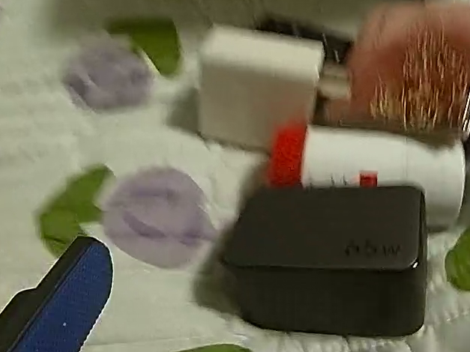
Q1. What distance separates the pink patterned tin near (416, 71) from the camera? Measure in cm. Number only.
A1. 19.2

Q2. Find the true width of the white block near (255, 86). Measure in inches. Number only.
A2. 2.0

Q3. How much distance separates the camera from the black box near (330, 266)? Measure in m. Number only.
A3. 0.131

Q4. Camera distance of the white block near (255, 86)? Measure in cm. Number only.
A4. 19.4

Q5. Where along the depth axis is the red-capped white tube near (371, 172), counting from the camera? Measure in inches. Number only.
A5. 6.8

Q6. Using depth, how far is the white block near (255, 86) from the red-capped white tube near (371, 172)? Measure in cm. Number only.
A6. 6.1

